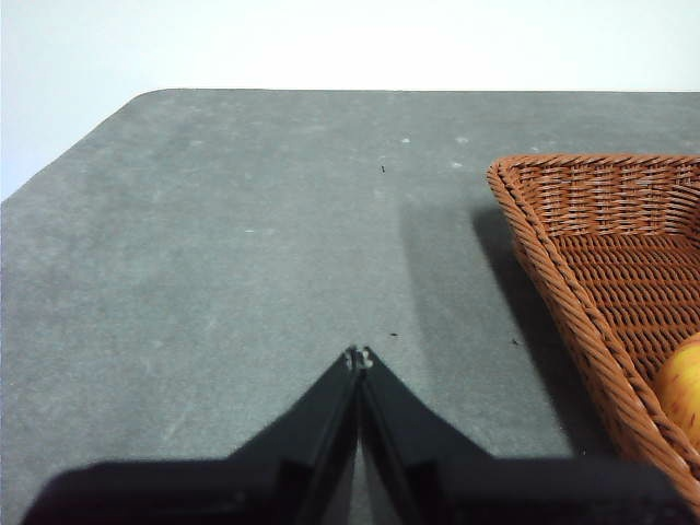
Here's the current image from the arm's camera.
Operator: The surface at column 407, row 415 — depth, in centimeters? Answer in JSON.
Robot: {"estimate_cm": 9.2}
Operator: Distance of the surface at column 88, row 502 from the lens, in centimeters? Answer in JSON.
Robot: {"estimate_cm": 5.2}
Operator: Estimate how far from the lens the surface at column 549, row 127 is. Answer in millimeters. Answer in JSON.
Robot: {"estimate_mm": 603}
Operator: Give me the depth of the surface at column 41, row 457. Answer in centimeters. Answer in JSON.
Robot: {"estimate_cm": 22.9}
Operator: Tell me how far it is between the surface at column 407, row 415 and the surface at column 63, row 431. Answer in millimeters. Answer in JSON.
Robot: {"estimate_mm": 219}
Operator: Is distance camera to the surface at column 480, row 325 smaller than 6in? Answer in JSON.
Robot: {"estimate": false}
